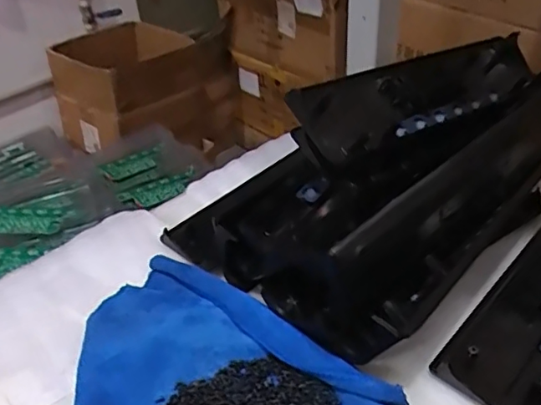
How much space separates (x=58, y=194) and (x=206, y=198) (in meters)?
0.453

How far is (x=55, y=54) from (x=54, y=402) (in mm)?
1252

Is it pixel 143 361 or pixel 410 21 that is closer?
pixel 143 361

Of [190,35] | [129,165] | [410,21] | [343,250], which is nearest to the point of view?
[343,250]

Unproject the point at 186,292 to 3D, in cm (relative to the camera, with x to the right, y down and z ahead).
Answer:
(-6.2, 6.6, 41.0)

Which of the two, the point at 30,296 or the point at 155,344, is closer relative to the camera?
the point at 155,344

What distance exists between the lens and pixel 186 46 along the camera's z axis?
1.613 m

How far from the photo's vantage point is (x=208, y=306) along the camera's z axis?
40.1cm

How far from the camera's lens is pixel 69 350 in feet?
1.240

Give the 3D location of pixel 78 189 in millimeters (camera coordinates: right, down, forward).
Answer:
(-300, -19, 884)

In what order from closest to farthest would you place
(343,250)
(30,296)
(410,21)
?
(343,250) → (30,296) → (410,21)

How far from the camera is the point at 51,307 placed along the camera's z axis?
41.5 cm

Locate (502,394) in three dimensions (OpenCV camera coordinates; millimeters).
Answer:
(143, 118, 337)

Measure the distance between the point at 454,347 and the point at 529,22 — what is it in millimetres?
952

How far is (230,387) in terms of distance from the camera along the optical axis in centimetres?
34.7

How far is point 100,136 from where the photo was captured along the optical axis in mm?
1545

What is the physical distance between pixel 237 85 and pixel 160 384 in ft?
5.171

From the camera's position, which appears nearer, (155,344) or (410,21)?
(155,344)

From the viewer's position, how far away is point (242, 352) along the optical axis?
1.204ft

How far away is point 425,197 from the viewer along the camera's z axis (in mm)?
331

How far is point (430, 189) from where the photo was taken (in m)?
0.330

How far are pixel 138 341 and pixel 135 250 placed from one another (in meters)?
0.092

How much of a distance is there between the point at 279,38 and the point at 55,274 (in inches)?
50.02
